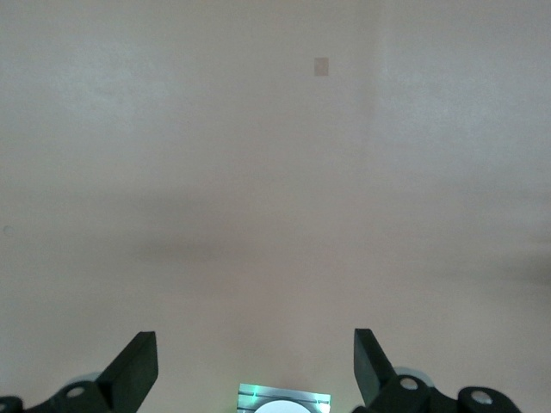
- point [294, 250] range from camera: 24.8 in
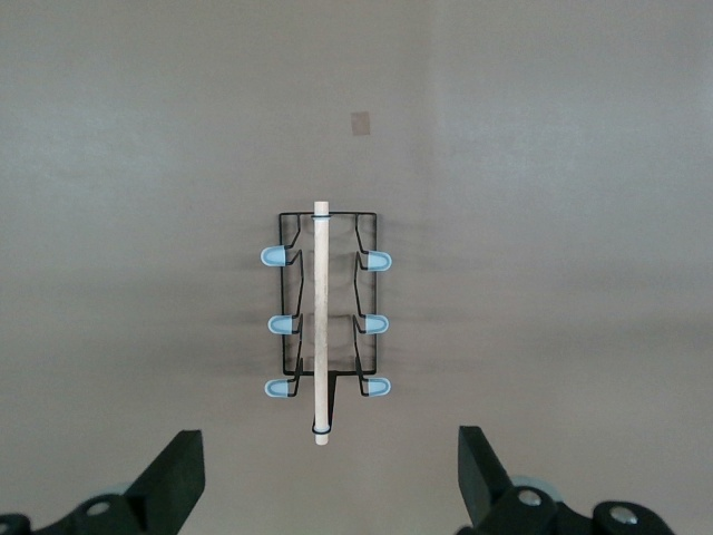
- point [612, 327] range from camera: 24.2 in
